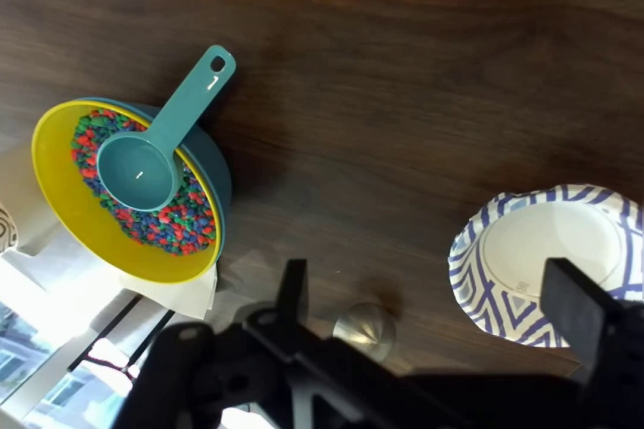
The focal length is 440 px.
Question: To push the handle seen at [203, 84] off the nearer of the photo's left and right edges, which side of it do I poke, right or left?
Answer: Right.

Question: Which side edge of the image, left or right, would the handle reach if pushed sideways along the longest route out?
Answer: Right.

